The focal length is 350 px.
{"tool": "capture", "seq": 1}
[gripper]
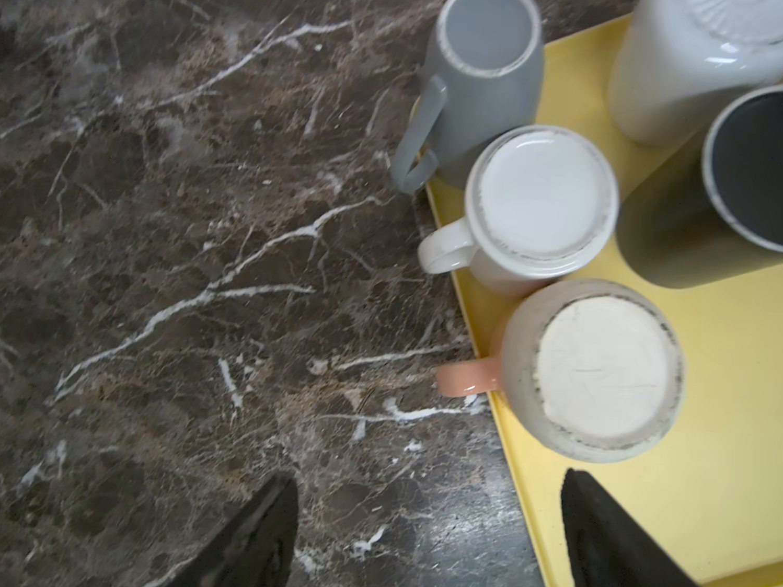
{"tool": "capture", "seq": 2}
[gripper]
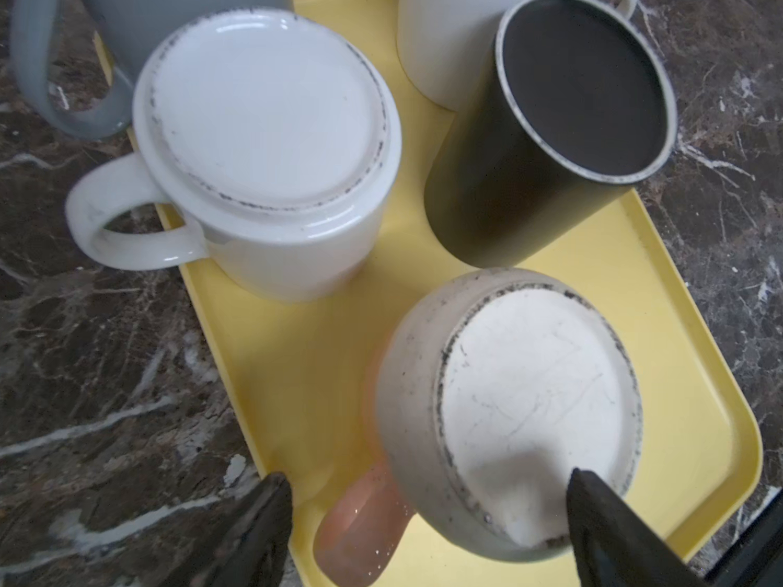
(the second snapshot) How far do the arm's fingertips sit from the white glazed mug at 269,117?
Approx. 11.6 cm.
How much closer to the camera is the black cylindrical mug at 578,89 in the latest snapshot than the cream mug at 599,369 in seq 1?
3.0 cm.
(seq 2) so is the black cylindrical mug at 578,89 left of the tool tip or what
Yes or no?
No.
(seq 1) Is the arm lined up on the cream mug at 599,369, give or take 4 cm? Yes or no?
No.
